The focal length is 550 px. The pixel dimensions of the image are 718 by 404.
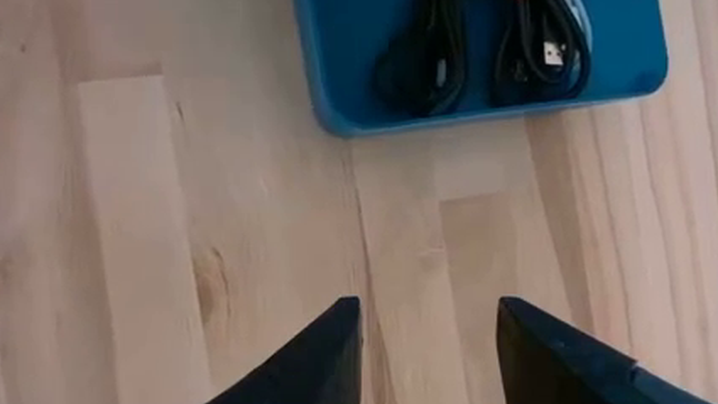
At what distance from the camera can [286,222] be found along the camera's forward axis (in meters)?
0.292

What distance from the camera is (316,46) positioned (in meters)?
0.291

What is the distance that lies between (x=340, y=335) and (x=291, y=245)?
210mm

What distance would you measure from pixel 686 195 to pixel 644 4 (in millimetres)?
137

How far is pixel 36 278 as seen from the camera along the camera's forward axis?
262 mm

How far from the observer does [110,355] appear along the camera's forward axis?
26.7 centimetres

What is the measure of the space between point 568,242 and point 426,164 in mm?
104

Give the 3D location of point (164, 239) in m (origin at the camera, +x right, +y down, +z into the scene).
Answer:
(-0.096, 0.019, 0.277)

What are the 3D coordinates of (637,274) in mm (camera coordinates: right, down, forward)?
(181, 47, 344)

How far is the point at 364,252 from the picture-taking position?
0.301 meters

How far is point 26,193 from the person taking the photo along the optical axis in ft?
0.865

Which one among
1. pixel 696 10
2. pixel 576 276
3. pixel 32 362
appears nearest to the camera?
pixel 32 362

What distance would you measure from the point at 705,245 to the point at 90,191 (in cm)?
37.8

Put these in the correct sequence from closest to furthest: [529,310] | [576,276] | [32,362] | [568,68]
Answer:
[529,310]
[32,362]
[568,68]
[576,276]

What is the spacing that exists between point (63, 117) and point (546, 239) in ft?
0.887

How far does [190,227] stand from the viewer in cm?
28.0

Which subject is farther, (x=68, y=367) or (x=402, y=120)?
(x=402, y=120)

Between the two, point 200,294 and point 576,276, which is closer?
point 200,294

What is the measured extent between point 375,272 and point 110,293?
13.4cm

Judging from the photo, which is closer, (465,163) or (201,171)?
(201,171)

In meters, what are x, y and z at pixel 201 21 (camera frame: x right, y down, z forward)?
(-0.081, -0.093, 0.290)

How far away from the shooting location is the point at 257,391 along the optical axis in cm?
6.6

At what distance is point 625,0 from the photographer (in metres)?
0.306
